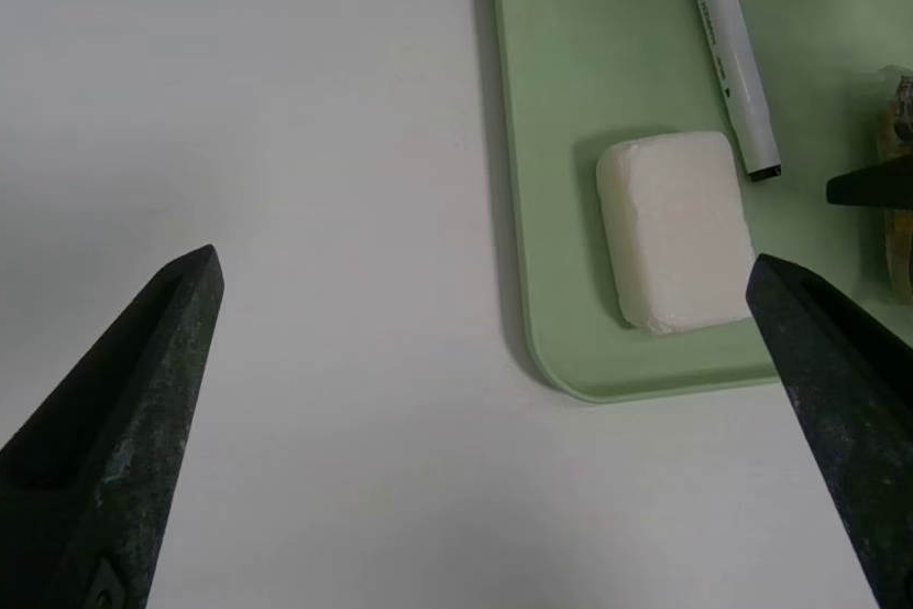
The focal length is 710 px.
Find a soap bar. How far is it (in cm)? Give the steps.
Location: (666, 176)
Edges: (658, 137), (696, 328)
Span in the image = √((696 − 658)² + (328 − 137)²) = 195 px
Physical span ≈ 8.4 cm
Depth = focal length × physical span ÷ span in the image = 710 × 8.4 ÷ 195 = 30.6 cm
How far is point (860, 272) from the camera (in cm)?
36.2
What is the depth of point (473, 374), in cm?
30.6
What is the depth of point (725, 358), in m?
0.336
